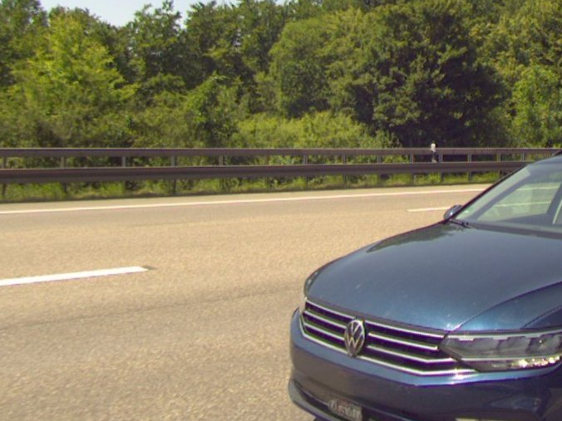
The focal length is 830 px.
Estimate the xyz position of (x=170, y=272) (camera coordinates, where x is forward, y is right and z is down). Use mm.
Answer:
(9078, -1141, 623)

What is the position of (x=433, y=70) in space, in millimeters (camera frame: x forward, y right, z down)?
(32022, 6091, -5366)

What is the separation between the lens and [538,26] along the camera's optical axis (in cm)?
5815

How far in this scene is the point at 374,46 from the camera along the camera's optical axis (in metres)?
32.6

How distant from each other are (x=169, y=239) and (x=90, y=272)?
2.72 metres

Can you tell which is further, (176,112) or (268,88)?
(268,88)

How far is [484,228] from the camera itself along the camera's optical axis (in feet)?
15.0

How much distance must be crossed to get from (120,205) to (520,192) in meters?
12.9

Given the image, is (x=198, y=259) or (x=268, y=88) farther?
(x=268, y=88)

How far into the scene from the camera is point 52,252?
10569mm

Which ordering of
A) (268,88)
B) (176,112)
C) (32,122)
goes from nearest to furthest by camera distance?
(32,122) < (176,112) < (268,88)

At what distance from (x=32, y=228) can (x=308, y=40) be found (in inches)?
2537

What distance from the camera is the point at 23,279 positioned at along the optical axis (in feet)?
28.7

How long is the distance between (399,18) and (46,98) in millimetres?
14524

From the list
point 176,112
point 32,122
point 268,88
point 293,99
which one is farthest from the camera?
point 268,88

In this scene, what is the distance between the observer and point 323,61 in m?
75.8

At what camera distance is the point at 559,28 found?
57.7m

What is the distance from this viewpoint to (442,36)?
33812mm

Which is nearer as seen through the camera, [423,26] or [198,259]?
[198,259]

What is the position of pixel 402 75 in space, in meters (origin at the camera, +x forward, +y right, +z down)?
(33.30, 5.04, -5.36)

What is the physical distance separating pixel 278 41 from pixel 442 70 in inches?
1790

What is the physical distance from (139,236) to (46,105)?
57.1 ft

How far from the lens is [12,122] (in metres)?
24.7
